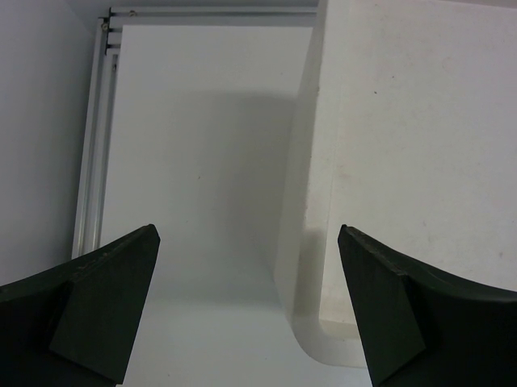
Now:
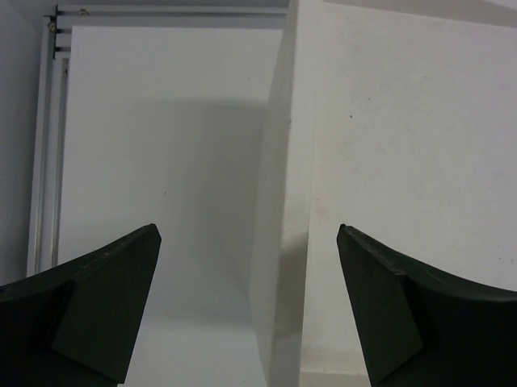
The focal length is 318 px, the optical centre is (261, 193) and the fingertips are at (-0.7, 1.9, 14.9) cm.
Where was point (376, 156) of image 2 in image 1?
[398, 129]
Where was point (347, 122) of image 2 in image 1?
[372, 97]
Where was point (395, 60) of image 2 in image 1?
[419, 42]
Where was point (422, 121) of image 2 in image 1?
[443, 98]
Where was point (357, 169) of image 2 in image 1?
[380, 141]
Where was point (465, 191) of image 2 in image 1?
[484, 164]
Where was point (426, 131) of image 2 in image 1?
[447, 107]
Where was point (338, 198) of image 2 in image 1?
[361, 166]
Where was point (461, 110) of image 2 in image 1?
[483, 88]
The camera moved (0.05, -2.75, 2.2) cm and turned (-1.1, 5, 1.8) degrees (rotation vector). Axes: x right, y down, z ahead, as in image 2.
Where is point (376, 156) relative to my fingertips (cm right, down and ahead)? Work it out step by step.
In image 1: (398, 129)
Lens distortion: small
With the camera's turn undone = (398, 129) rotated by (1.1, -5, -1.8) degrees = (365, 121)
Parallax in y = 121 − 156 = -35 px
Pixels from centre = 121 − 193 = -72 px
Depth = (focal length × move down − pixels from centre × move ahead) ÷ parallax = (318 × (-2.75) − (-72) × 2.2) ÷ (-35) = (-874.5 − (-158.4)) ÷ (-35) = -716.1 ÷ (-35) = 20.5 cm
Right of the camera = (x − centre x) × depth ÷ focal length = (376 − 261) × 20.5 ÷ 318 = 7.4 cm
Down from the camera = (y − centre y) × depth ÷ focal length = (156 − 193) × 20.5 ÷ 318 = -2.4 cm
From the fingertips = (right, down, depth) − fingertips = (7.4, -2.4, 20.5) − (-0.7, 1.9, 14.9) = (8.1, -4.3, 5.6) cm
Between the fingers? no
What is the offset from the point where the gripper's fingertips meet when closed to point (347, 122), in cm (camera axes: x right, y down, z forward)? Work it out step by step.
In image 1: (372, 97)
Lens distortion: small
With the camera's turn undone = (372, 97) rotated by (1.1, -5, -1.8) degrees = (339, 90)
Parallax in y = 90 − 122 = -32 px
Pixels from centre = 90 − 193 = -103 px
Depth = (focal length × move down − pixels from centre × move ahead) ÷ parallax = (318 × (-2.75) − (-103) × 2.2) ÷ (-32) = (-874.5 − (-226.6)) ÷ (-32) = -647.9 ÷ (-32) = 20.2 cm
Right of the camera = (x − centre x) × depth ÷ focal length = (347 − 261) × 20.2 ÷ 318 = 5.5 cm
Down from the camera = (y − centre y) × depth ÷ focal length = (122 − 193) × 20.2 ÷ 318 = -4.5 cm
From the fingertips = (right, down, depth) − fingertips = (5.5, -4.5, 20.2) − (-0.7, 1.9, 14.9) = (6.2, -6.4, 5.3) cm
Between the fingers? no
